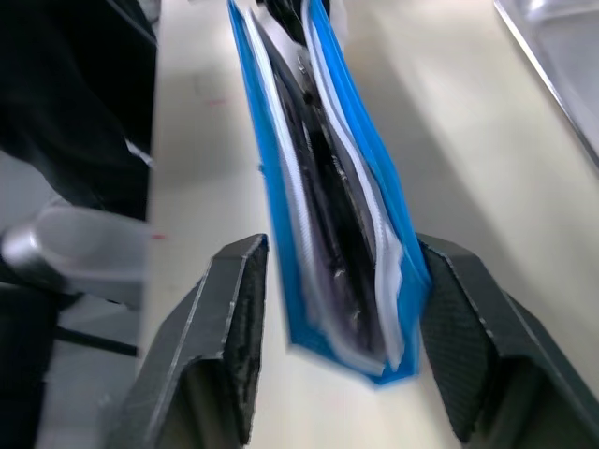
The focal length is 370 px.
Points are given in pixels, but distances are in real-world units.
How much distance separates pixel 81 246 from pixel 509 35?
0.413 metres

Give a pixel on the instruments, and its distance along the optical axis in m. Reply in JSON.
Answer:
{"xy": [328, 235], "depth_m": 0.098}

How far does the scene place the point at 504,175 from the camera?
184mm

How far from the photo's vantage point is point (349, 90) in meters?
0.112

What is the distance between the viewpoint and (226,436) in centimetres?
6.5

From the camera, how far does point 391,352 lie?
81 mm

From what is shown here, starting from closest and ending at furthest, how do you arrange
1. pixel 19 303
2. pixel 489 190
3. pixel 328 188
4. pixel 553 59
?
pixel 328 188 < pixel 489 190 < pixel 553 59 < pixel 19 303

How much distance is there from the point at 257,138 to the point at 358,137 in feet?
0.109

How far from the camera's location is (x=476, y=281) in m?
0.069

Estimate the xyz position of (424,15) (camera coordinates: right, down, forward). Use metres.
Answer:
(0.094, -0.153, 0.272)

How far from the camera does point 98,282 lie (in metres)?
0.372

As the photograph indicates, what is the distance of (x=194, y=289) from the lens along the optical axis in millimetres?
70

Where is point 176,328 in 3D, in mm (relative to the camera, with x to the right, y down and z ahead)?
(-21, 19, 63)

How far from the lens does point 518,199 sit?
175mm

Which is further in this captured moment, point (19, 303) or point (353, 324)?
point (19, 303)

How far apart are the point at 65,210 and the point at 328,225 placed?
1.249 feet

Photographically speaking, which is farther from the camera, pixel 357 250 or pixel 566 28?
pixel 566 28

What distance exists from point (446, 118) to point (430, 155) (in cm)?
3.0
